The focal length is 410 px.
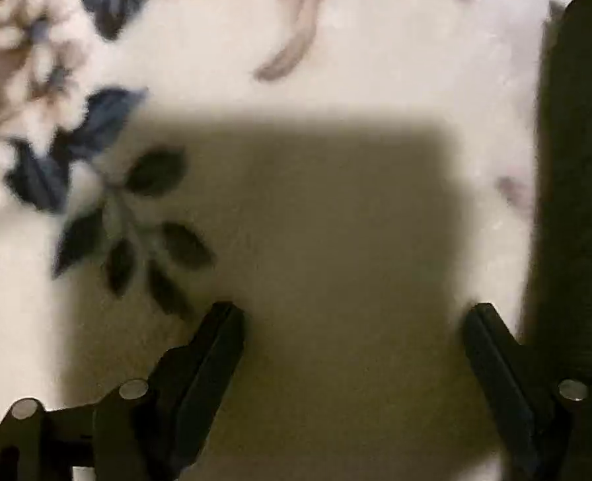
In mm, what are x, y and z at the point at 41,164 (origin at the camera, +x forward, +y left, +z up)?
(97, 73, 19)

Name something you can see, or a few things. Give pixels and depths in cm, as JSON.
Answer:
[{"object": "floral blanket", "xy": [283, 18], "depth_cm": 11.0}]

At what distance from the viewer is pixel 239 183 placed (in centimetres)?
10.4

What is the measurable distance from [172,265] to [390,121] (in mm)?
72

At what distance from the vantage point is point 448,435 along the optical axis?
4.09 inches

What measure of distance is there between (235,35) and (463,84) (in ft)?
0.242

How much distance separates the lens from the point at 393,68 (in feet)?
0.370

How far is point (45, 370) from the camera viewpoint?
92 millimetres

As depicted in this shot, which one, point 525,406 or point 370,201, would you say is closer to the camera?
point 525,406

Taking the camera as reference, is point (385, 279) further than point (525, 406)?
Yes

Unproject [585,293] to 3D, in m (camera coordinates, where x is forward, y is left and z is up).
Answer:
(0.093, -0.081, -0.017)

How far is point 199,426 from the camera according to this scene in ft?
0.256

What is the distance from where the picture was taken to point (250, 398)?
99 millimetres

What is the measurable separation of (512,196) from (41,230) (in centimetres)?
14.0

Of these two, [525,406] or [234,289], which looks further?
[234,289]

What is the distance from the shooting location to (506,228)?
0.369ft

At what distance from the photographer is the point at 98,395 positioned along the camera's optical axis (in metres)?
0.094

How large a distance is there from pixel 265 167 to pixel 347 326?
0.046 meters
